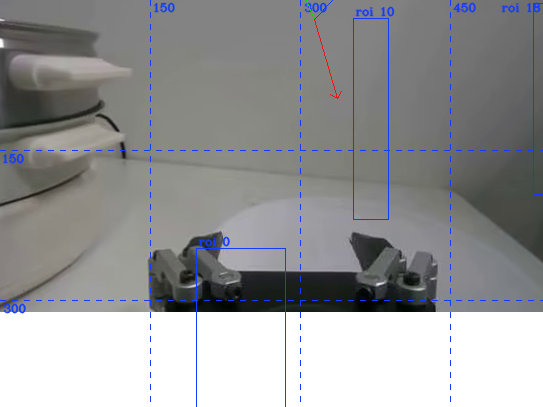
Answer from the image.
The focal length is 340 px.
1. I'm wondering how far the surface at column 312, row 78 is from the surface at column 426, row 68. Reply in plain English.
The surface at column 426, row 68 and the surface at column 312, row 78 are 195 mm apart.
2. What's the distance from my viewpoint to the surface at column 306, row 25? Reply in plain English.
From where the picture was taken, the surface at column 306, row 25 is about 570 mm away.
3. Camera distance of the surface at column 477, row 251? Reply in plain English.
From where the picture was taken, the surface at column 477, row 251 is about 385 mm away.
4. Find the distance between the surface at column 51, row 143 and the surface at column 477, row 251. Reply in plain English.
The 3D distance between the surface at column 51, row 143 and the surface at column 477, row 251 comes to 441 mm.
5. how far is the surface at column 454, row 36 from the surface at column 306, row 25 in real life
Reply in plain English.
Measured point to point, the surface at column 306, row 25 and the surface at column 454, row 36 are 246 mm apart.
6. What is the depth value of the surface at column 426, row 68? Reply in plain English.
The surface at column 426, row 68 is at a depth of 575 mm.
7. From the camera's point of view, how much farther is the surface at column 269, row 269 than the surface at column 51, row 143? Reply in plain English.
The depth of the surface at column 269, row 269 exceeds that of the surface at column 51, row 143 by 92 mm.
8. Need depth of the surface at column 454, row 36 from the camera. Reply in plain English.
The depth of the surface at column 454, row 36 is 556 mm.
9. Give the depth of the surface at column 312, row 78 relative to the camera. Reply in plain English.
The depth of the surface at column 312, row 78 is 593 mm.
